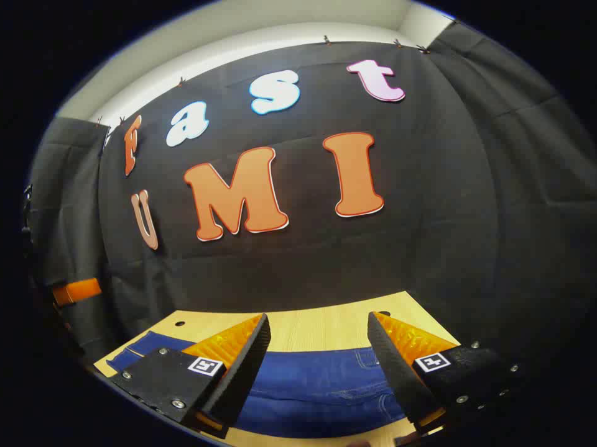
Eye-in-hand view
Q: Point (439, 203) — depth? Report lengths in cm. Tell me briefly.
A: Close to 54.7 cm.
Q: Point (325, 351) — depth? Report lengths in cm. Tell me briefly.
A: Close to 39.6 cm.
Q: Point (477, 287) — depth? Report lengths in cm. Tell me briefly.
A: Close to 43.4 cm.
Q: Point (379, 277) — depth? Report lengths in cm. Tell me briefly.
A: Close to 60.1 cm.
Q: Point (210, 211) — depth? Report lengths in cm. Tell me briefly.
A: Close to 59.8 cm.
